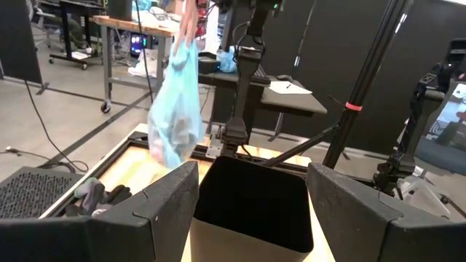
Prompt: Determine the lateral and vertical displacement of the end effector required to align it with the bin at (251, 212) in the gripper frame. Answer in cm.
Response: right 2.6 centimeters; down 28.5 centimeters

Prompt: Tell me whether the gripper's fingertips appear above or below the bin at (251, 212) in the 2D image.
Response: above

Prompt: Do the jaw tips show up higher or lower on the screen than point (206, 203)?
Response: higher

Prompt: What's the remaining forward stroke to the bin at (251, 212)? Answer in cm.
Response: 33.4 centimeters

